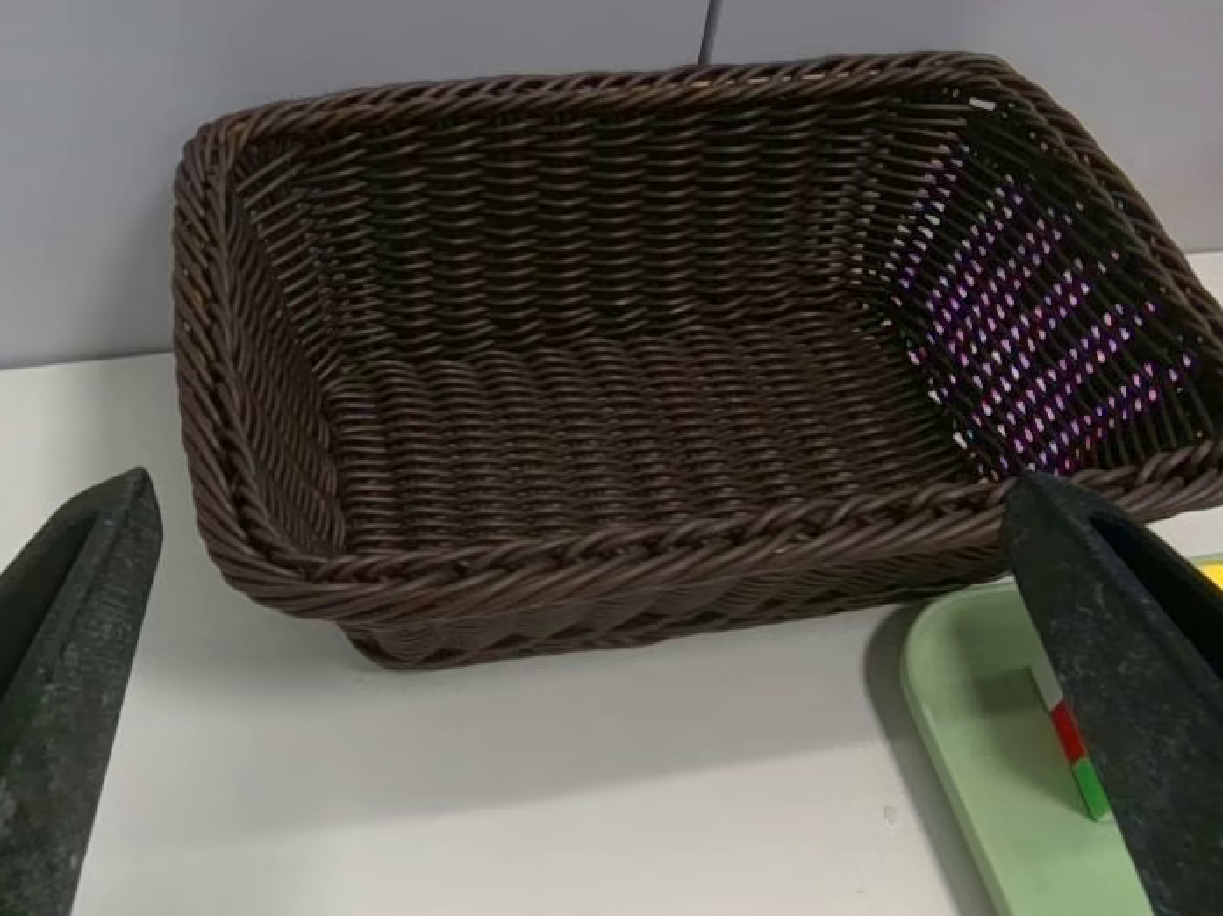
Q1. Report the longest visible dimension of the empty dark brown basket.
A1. 30.0 centimetres, roughly.

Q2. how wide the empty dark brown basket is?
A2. The empty dark brown basket: about 19.2 centimetres.

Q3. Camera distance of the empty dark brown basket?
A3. 44.3 centimetres or so.

